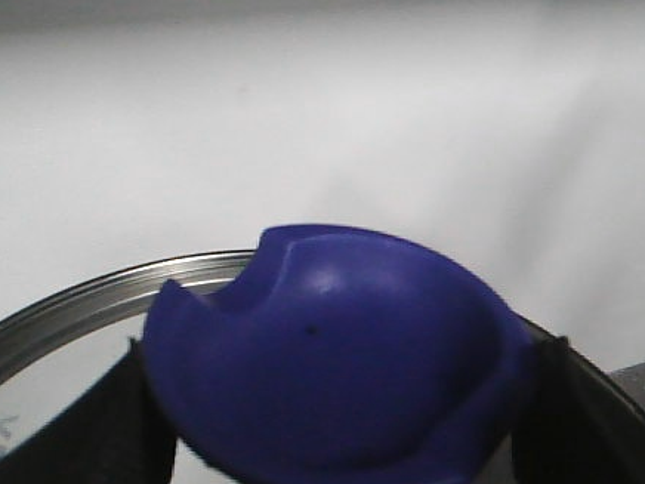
The image puts point (324,407) at a depth of 112 mm.
In camera coordinates, point (265,256) has a depth of 135 mm.
From the camera's viewpoint, the farther of point (576,480) and point (170,151) is point (170,151).
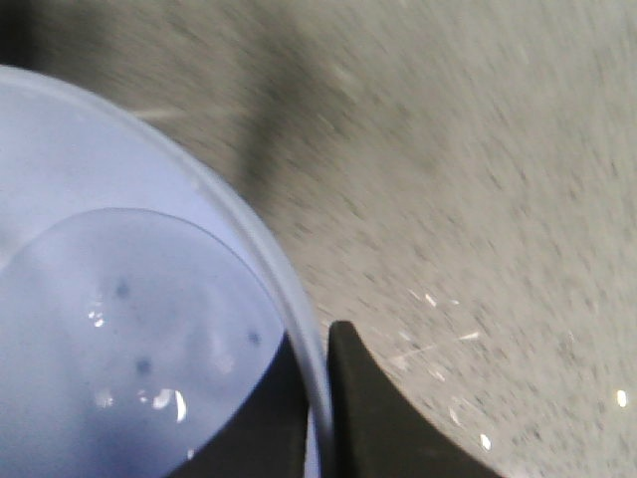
The image puts point (499,214) at a depth of 230 mm.
In camera coordinates, point (517,374) has a depth of 225 mm.
From the camera's viewpoint, the farther of point (72,271) and point (581,182) is point (581,182).
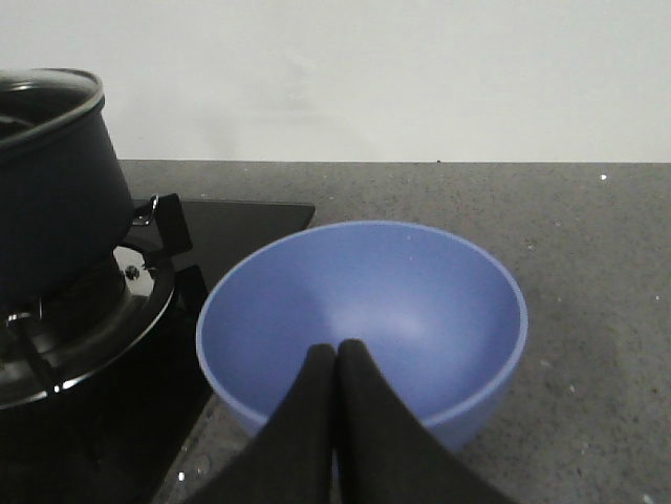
The image puts point (79,344) at a depth of 320 mm.
In camera coordinates, point (529,375) has a depth of 285 mm.
From the camera's viewpoint, the farther of point (593,374) and point (531,77) is point (531,77).
